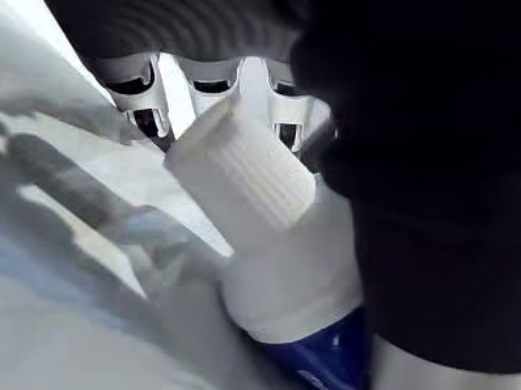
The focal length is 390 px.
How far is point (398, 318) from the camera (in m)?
0.064
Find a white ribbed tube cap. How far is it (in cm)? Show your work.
Pixel: (242, 177)
Edges: (203, 210), (279, 140)
Size in pixels = sqrt((279 - 203)^2 + (210 - 140)^2) = 103 px
Real size: about 2.3 cm
Depth = focal length * real size / size in pixels = 390 * 2.3 / 103 = 8.7 cm
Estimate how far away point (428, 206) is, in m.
0.053
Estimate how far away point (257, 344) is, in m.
0.087
